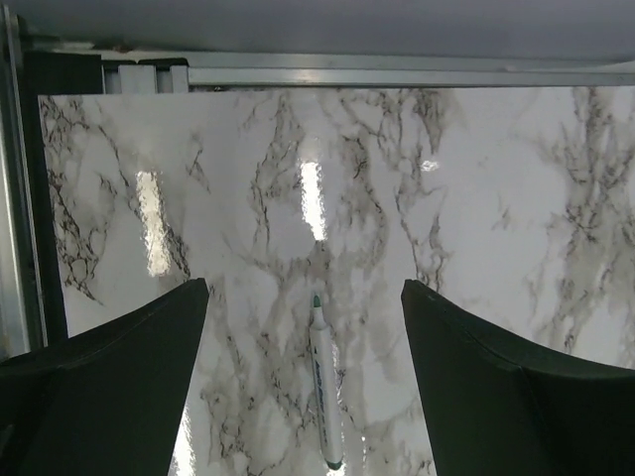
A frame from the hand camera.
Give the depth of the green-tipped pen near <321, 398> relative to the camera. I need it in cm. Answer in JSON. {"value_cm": 24.7}
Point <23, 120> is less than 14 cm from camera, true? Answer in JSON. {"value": false}
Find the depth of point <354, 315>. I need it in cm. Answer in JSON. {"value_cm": 24.8}
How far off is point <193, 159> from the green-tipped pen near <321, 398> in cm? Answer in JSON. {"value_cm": 16.7}
